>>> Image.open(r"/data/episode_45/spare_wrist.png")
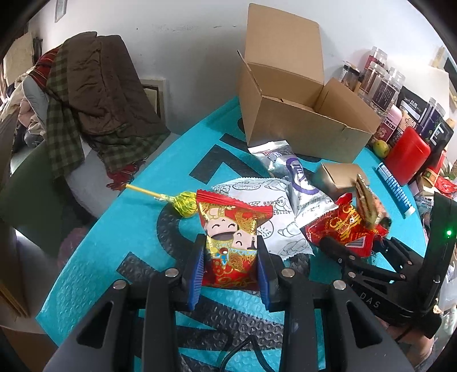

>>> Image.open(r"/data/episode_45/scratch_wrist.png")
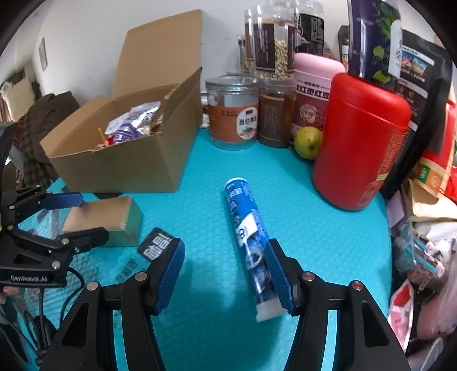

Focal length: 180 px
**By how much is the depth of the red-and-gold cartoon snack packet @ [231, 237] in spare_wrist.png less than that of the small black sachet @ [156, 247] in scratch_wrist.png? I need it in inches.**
2.9

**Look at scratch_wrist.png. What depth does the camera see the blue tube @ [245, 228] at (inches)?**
6.0

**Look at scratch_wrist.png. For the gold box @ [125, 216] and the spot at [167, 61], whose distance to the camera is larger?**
spot at [167, 61]

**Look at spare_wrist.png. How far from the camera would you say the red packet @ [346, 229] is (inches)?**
6.5

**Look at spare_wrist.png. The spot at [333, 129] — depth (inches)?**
8.7

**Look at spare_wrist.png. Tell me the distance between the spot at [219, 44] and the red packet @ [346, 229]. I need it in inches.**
26.8

